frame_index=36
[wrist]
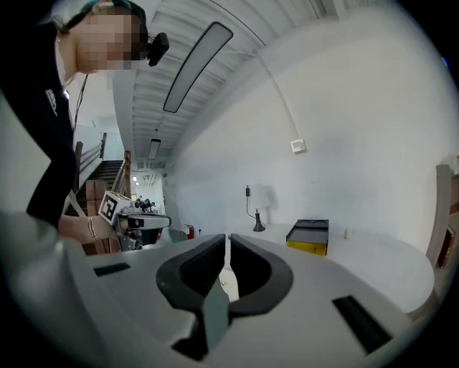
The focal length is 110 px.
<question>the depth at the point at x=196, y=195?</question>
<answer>190 cm, roughly.</answer>
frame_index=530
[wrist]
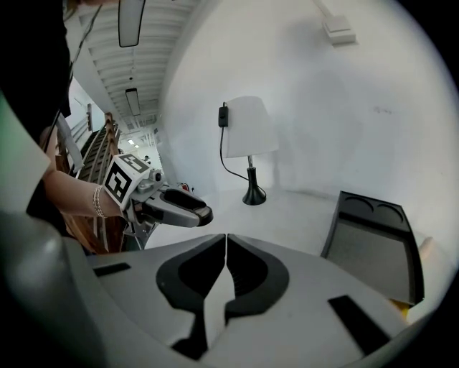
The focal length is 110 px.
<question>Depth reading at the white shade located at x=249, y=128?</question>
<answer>27 cm or so.</answer>
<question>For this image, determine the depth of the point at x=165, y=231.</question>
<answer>It's about 34 cm away.</answer>
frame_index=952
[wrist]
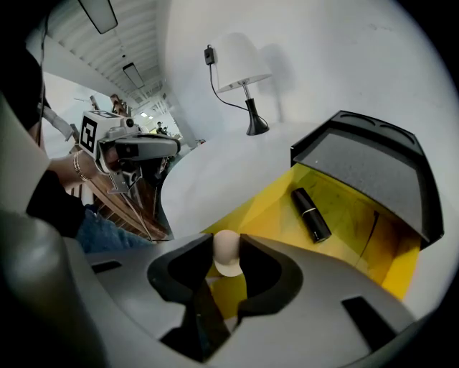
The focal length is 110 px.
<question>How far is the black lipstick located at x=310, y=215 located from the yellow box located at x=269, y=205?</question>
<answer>Close to 6 cm.</answer>
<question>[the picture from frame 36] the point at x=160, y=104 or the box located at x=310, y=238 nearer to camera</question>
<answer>The closer one is the box located at x=310, y=238.</answer>
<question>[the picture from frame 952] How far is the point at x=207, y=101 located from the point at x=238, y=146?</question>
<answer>Approximately 93 cm.</answer>
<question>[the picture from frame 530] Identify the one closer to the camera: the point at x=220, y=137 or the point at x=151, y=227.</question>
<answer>The point at x=151, y=227, by the look of it.</answer>
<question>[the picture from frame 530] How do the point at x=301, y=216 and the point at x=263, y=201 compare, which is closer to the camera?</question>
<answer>Should be the point at x=301, y=216.</answer>
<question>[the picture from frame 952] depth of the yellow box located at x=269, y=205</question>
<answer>Its depth is about 16 cm.</answer>
